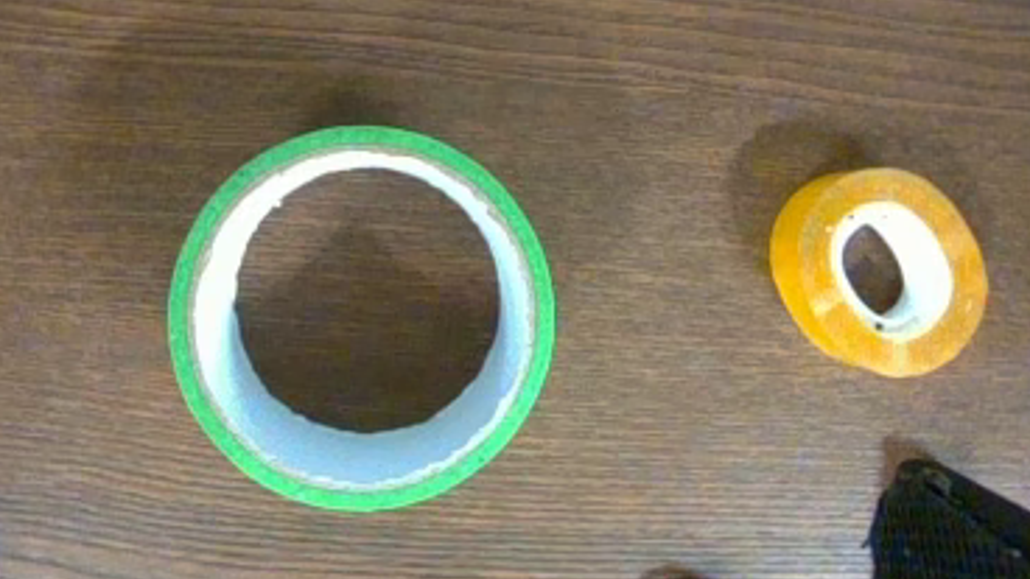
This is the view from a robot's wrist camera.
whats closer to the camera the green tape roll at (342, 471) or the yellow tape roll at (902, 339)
the green tape roll
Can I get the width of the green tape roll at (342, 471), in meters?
0.089 m
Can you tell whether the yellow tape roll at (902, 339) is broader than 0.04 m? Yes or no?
yes
